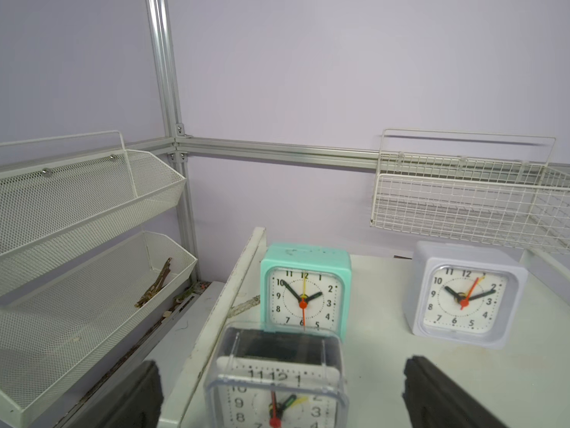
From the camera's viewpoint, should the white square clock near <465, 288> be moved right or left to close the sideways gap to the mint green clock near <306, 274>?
Left
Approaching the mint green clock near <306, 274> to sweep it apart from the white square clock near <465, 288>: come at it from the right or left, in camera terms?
Right
